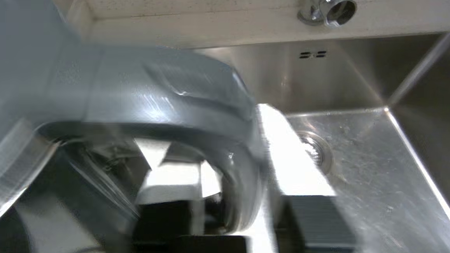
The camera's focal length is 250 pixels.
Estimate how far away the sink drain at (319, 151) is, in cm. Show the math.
Real size ≈ 9.3 cm
Endpoints: (305, 131), (330, 167)
Size in the image = √((330 - 305)² + (167 - 131)²) = 44 px
Distance = focal length · real size / size in the image = 250 · 9.3 / 44 = 52.8 cm
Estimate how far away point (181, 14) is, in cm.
46.6
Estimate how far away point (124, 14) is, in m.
0.462
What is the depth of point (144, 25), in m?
0.447
